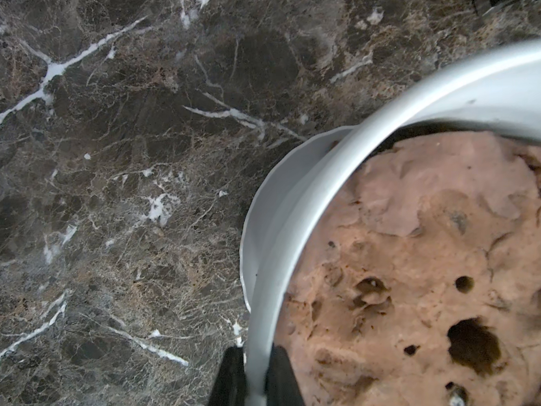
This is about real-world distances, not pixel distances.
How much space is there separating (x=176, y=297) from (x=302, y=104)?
21.0cm

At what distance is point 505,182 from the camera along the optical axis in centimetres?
11.1

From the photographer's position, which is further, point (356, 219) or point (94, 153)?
point (94, 153)

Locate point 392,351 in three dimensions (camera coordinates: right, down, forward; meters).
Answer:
(0.051, 0.059, 0.114)

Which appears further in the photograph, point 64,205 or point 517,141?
point 64,205

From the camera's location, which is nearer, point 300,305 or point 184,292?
point 300,305

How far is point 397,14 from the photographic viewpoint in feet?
0.841

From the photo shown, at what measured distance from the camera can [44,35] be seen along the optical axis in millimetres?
249

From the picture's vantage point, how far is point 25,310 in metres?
0.247

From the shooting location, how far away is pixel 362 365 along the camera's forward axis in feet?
0.373

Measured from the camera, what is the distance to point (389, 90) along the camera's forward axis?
0.255m

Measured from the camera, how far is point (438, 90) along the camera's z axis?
7.6 centimetres

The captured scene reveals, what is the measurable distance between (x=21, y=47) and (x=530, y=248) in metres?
0.407

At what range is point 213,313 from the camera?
251mm

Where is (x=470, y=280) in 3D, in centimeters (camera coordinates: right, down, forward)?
(8.3, 3.0, 11.5)

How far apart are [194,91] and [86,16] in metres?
0.126

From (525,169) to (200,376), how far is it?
276mm

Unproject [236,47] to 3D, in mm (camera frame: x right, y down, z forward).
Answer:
(-33, -138, 253)

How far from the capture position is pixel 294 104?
253 millimetres

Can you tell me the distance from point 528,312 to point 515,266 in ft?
0.064

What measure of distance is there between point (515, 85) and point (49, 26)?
14.06 inches
